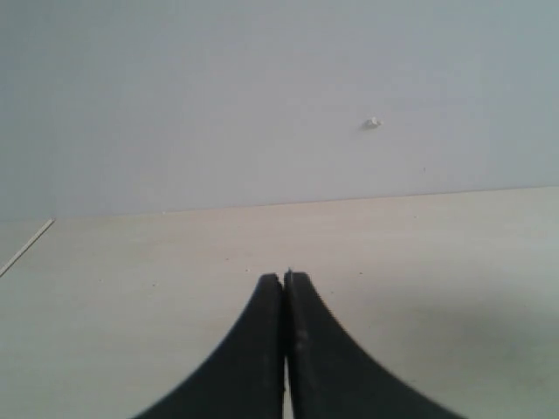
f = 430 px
Relative to the camera, the spot at [251, 202] sits at a depth of 27.9 inches.
The estimated depth of the spot at [216, 197] from the camera is 27.8 inches.
The difference in camera distance, the spot at [475, 202] minus the spot at [155, 391], is 11.2 inches.
In this image, the depth of the spot at [356, 328] is roughly 16.9 inches.
The camera is separated from the spot at [45, 178] by 27.3 inches.
Along the camera's viewing axis, the spot at [222, 312] is 18.5 inches out.
The distance separating the spot at [475, 202] and the spot at [155, 391] is roughly 20.6 inches.
